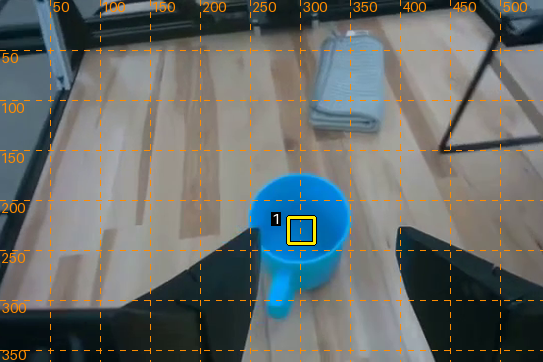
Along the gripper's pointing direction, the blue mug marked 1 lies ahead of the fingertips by two hundred fifteen millimetres.
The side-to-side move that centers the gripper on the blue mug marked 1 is seven millimetres to the left.
